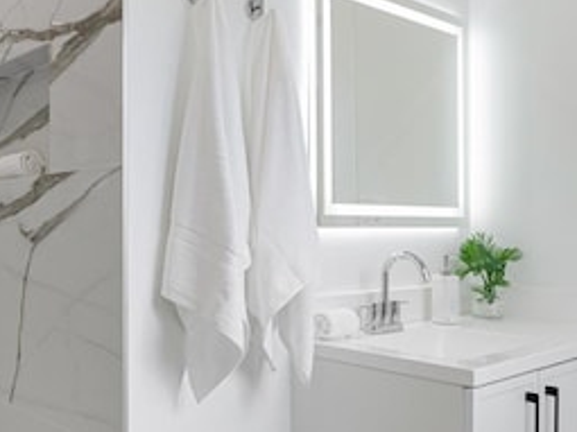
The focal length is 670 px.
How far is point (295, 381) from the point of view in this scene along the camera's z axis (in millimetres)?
1844

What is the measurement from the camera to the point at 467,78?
2605mm

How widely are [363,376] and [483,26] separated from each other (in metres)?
1.47

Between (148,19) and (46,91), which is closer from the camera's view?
(148,19)

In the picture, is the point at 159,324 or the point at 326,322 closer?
the point at 159,324

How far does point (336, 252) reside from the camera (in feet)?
6.66

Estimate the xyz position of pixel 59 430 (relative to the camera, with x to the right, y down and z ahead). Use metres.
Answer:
(-0.56, 0.53, 1.56)

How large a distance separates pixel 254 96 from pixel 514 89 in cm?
119

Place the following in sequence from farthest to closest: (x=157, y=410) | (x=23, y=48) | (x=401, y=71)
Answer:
1. (x=401, y=71)
2. (x=23, y=48)
3. (x=157, y=410)

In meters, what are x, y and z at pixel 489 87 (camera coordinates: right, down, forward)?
(0.68, -0.44, 2.58)

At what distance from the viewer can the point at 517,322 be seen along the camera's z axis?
2.36 m

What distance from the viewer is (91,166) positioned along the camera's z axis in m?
1.51

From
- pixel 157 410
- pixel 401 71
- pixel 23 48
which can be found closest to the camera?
pixel 157 410

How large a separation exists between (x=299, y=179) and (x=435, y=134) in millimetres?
936

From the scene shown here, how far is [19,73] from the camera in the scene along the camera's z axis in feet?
6.31

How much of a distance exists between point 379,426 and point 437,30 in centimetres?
142

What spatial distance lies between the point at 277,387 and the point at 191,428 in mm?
317

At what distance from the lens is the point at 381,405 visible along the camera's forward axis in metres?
1.63

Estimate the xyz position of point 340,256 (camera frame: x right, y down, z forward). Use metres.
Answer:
(0.14, 0.12, 2.04)

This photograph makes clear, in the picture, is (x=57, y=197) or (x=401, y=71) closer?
(x=57, y=197)

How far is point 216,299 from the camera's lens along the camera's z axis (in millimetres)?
1450

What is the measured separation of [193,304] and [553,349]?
2.98ft

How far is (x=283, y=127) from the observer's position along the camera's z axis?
1646mm
